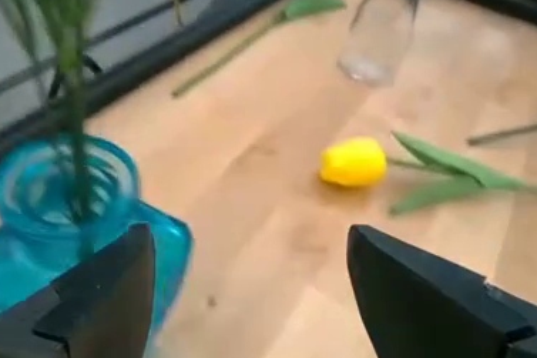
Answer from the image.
> Along the approach vector, what's the offset from the TCP to the vase @ column 381, row 36 in centimetres? Use a full sentence.
Counting only the direction the gripper points, the vase @ column 381, row 36 is ahead of the jaw tips by 34 cm.
> Measure the sideways offset of the leaf @ column 430, row 154 from the jaws. (Unit: centimetres) Use a full sentence.
Relative to the jaws, the side-to-side position of the leaf @ column 430, row 154 is 16 cm to the right.
> how much further does the gripper need to advance to be level with the green stem @ column 272, row 24
(Unit: centimetres) Use a full sentence.
Along the tool axis, the green stem @ column 272, row 24 sits beyond the tool tip by 44 cm.
> the move, not forward, that aims the claw at the green stem @ column 272, row 24 in centimetres? Use a full sentence.
The lateral and vertical move bringing the gripper in line with the green stem @ column 272, row 24 is 6 cm to the right and 4 cm up.
> How much reach is still needed along the approach axis to get level with the leaf @ column 430, row 154 in centimetres? Use a full sentence.
Along the tool axis, the leaf @ column 430, row 154 sits beyond the tool tip by 25 cm.
> In which lateral direction, left or right, does the vase @ column 381, row 36 sit relative to the gripper? Use a full sentence.
Measured against the claw, the vase @ column 381, row 36 lies right.
> How far above or below the gripper's pointing line does the vase @ column 381, row 36 sit in the in-hand camera in centimetres? Use a full sentence.
The TCP, moving up or down in the tool frame to center on the vase @ column 381, row 36, needs to go 3 cm up.
